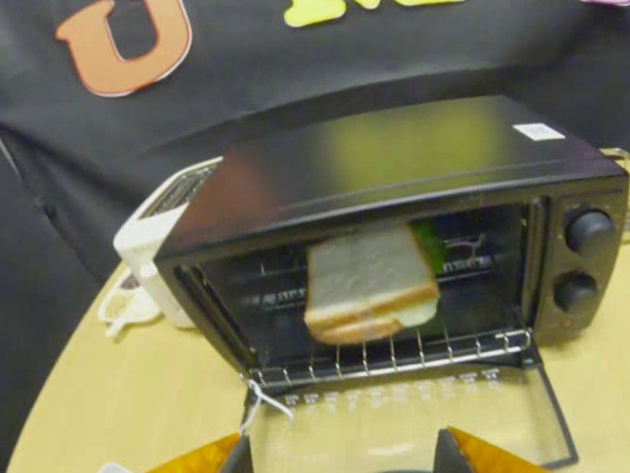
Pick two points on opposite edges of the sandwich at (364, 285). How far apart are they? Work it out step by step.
Physical size ≈ 10.2 cm
Opposite edges: (307, 298), (432, 270)
Size in pixels = sqrt((432 - 307)^2 + (298 - 270)^2) = 128 px
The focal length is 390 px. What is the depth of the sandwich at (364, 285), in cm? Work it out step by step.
Depth = focal length * physical size / size in pixels = 390 * 10.2 / 128 = 31.1 cm
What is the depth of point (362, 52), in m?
0.549
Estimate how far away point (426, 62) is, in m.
0.559
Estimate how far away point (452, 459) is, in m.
0.130
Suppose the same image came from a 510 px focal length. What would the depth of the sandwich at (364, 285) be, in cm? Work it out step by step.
Depth = focal length * physical size / size in pixels = 510 * 10.2 / 128 = 40.6 cm
